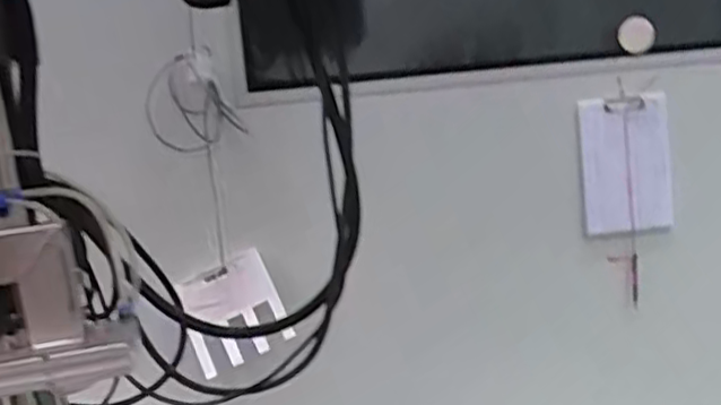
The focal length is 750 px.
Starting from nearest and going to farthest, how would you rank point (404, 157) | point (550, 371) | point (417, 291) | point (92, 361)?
point (92, 361) < point (404, 157) < point (417, 291) < point (550, 371)

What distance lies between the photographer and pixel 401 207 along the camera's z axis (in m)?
1.53

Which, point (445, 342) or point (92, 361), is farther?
point (445, 342)

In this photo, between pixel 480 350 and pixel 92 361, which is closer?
pixel 92 361

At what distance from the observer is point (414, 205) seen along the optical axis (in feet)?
5.08

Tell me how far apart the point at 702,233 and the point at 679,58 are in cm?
44.4

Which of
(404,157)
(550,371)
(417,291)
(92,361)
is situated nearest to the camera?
(92,361)

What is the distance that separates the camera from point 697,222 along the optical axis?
185.3cm

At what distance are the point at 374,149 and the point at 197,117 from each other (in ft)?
2.00

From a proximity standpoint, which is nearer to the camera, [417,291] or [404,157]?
[404,157]

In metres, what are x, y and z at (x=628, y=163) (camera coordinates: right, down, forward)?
(0.654, -0.095, 1.823)

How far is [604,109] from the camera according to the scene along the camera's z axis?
181.5cm

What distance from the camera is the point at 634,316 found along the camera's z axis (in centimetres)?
187.3

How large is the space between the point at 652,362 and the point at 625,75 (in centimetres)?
72.6

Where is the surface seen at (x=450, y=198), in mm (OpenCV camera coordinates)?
(193, -9, 1608)

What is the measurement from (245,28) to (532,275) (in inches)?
37.84

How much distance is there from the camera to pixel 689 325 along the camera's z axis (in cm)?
189.2

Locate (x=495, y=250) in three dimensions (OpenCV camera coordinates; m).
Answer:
(0.312, 0.111, 1.728)

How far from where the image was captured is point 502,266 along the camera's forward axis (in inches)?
68.90

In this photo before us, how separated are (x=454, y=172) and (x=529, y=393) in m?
0.63

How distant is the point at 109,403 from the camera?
102.7 cm

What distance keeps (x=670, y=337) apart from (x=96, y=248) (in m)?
1.50

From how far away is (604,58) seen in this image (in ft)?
6.00
